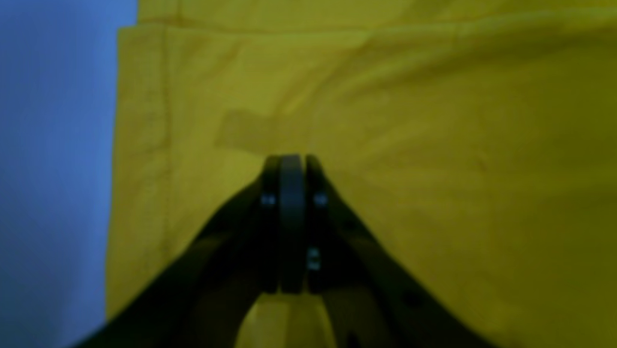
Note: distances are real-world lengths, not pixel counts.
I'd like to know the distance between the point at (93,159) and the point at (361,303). 139 mm
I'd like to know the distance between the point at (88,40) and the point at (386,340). 178 mm
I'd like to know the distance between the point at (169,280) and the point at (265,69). 121 mm
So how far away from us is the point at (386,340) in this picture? 62 mm
